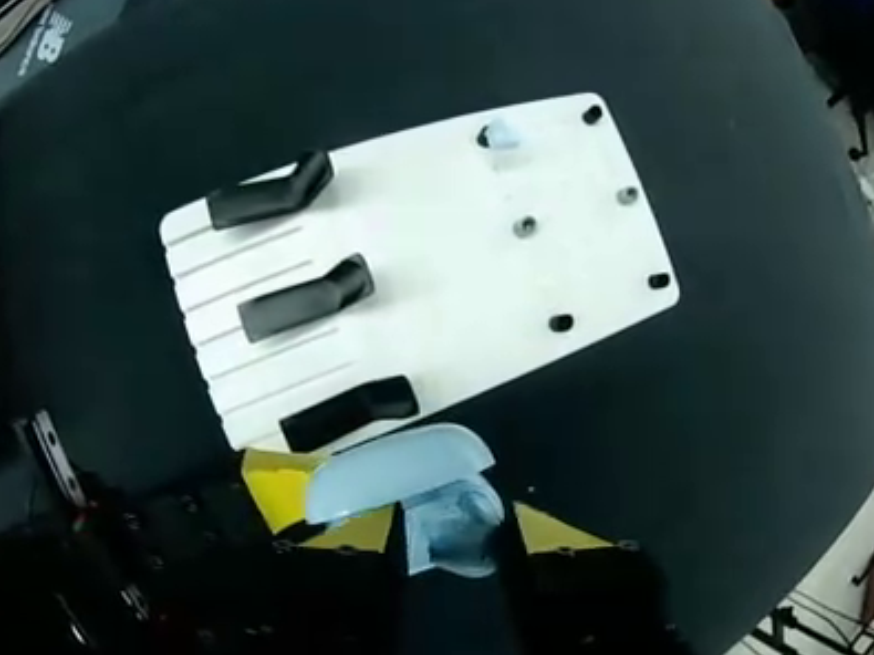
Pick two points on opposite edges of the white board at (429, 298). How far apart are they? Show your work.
Actual span ≈ 15.9 cm
Edge pixels: (373, 140), (465, 399)
Span in the image = √((465 - 373)² + (399 - 140)²) = 275 px
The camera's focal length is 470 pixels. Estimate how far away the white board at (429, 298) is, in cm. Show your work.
Depth = focal length · actual span / span in the image = 470 · 15.9 / 275 = 27.2 cm
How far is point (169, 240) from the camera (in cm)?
22.4
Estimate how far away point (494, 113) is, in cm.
27.1
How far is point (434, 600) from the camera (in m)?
0.260
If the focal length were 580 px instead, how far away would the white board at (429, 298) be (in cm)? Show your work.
Depth = focal length · actual span / span in the image = 580 · 15.9 / 275 = 33.5 cm
